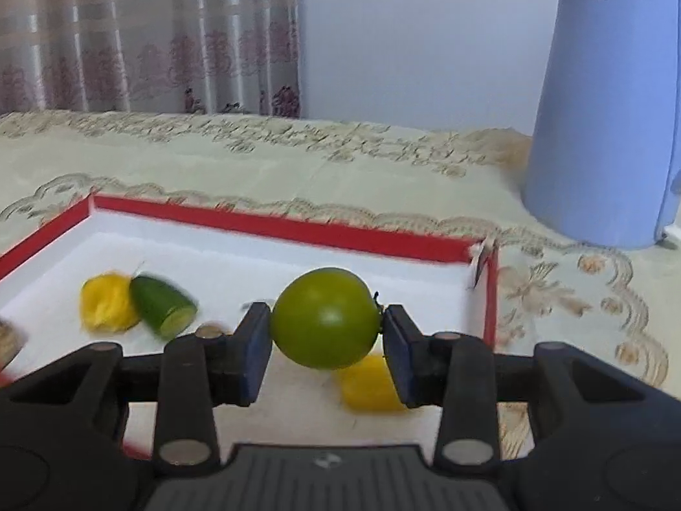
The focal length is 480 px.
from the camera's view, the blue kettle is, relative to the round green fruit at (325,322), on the right.
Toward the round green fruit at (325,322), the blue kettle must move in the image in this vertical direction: down.
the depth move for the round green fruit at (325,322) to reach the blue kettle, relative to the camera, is farther
